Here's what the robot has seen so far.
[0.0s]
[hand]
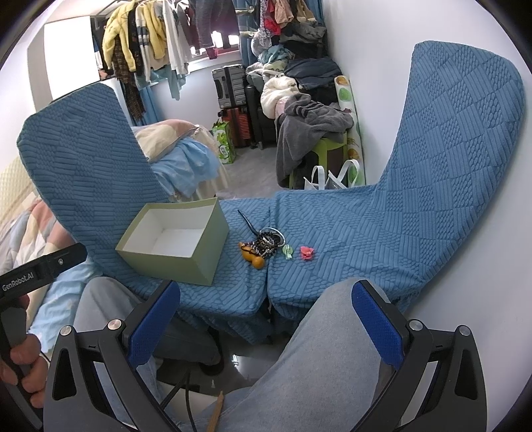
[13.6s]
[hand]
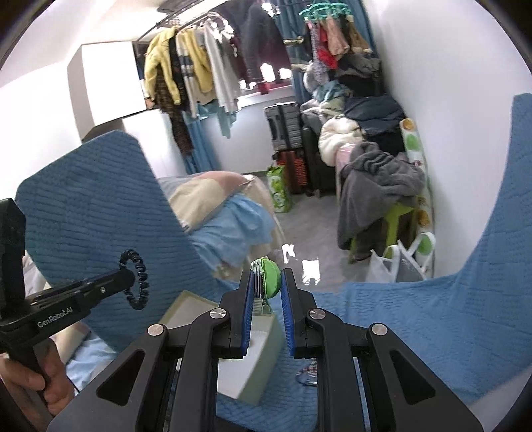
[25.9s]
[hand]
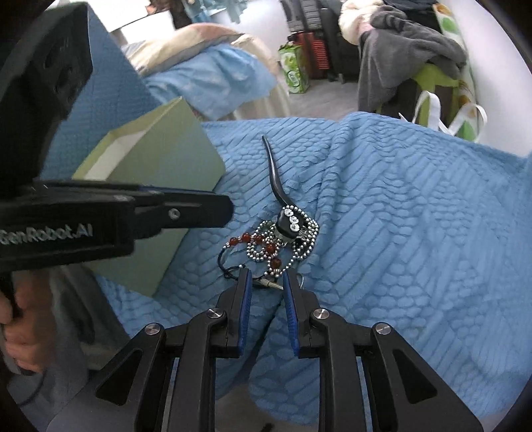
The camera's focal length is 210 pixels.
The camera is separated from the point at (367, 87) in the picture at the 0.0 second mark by 72.4 centimeters.
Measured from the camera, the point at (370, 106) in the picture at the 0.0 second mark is 74.3 centimeters away.
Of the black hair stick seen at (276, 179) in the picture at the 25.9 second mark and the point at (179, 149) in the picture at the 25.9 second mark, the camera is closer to the point at (179, 149) in the picture at the 25.9 second mark.
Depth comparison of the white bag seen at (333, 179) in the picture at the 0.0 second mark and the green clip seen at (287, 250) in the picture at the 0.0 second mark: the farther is the white bag.
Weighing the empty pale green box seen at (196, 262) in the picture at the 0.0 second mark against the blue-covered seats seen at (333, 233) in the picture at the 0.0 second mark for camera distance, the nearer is the empty pale green box.
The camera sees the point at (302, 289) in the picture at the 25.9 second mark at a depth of 9.8 centimeters.
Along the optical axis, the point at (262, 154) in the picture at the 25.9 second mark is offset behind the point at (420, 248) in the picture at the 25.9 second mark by 11.8 centimeters.
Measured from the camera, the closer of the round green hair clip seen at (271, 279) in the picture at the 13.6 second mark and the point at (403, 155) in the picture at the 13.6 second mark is the round green hair clip seen at (271, 279) in the picture at the 13.6 second mark.
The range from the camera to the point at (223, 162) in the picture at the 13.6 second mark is 251.2 centimeters.
